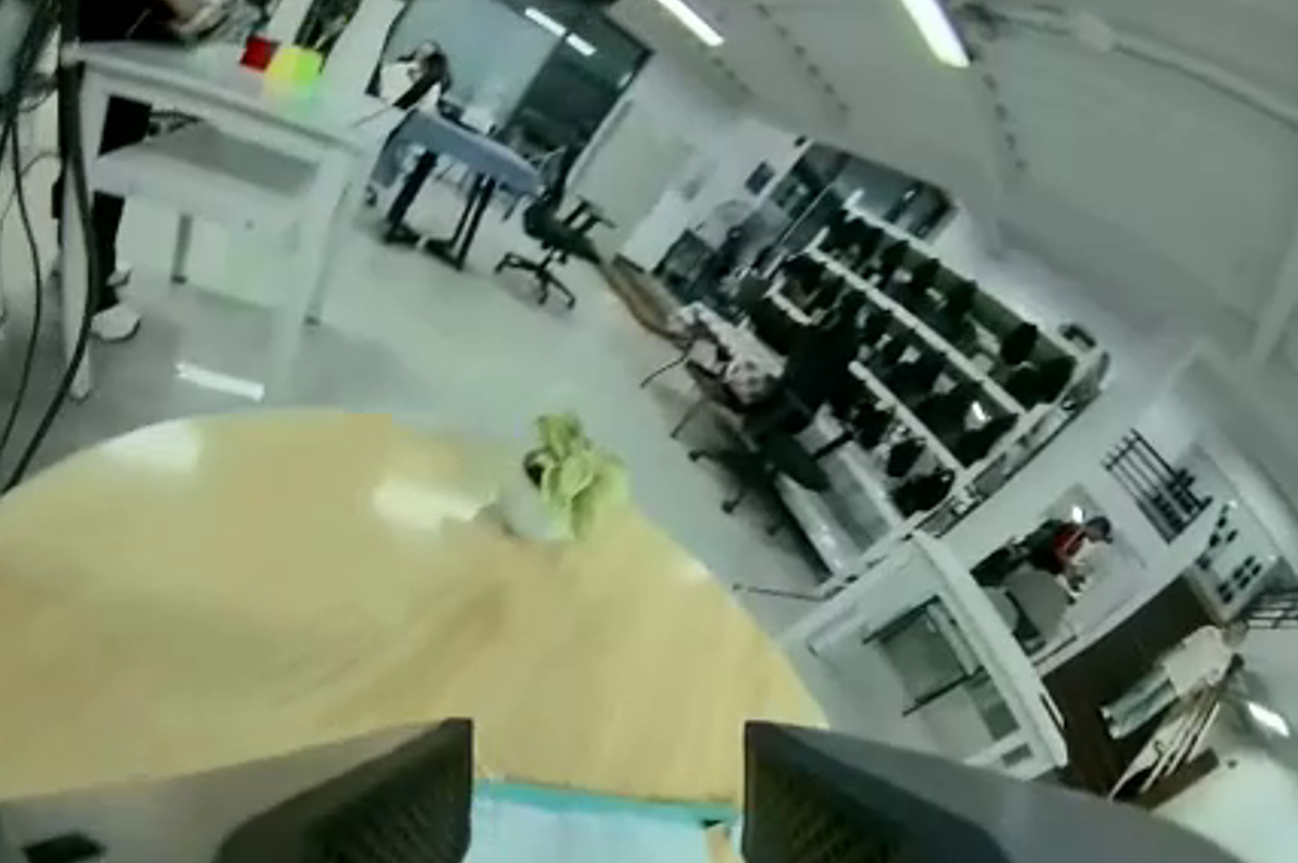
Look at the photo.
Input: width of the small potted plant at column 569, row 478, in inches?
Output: 3.0 in
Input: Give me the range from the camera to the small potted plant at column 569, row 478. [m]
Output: 0.261 m
